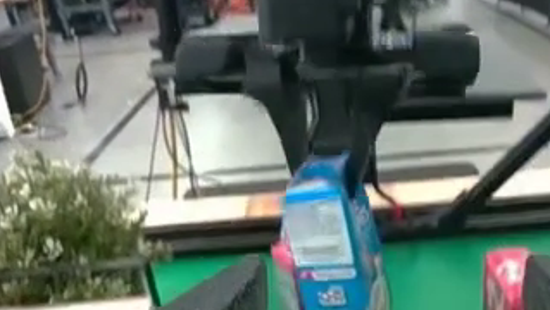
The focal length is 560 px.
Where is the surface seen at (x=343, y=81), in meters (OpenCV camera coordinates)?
(0.042, -0.043, 0.332)

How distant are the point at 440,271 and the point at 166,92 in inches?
30.61

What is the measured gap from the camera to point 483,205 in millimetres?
736

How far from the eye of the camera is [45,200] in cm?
45.6

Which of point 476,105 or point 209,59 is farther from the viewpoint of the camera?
point 476,105

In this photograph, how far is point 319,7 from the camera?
0.288 m

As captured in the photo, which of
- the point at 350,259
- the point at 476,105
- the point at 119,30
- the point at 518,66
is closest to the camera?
the point at 350,259

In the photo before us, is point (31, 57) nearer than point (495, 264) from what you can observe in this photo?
No

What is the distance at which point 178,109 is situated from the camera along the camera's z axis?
1289mm

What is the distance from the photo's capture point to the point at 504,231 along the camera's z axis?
702mm

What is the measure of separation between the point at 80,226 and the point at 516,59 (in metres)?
1.116

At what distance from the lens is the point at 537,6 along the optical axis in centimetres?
549.9

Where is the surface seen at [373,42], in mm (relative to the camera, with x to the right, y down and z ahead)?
(60, -68, 334)

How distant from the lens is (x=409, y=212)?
750 millimetres

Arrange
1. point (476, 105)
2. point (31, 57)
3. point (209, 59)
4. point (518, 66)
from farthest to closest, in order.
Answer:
point (31, 57), point (518, 66), point (476, 105), point (209, 59)

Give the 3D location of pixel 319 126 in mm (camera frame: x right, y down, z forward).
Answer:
(29, -17, 349)

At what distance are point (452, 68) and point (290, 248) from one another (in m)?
0.144

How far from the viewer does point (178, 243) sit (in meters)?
0.774

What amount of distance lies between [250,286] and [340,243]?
0.781 feet

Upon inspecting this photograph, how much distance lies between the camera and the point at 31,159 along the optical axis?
50.3 centimetres

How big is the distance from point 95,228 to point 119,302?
74 millimetres

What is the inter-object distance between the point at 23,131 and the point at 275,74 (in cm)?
416.2

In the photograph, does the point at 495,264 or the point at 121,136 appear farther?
the point at 121,136
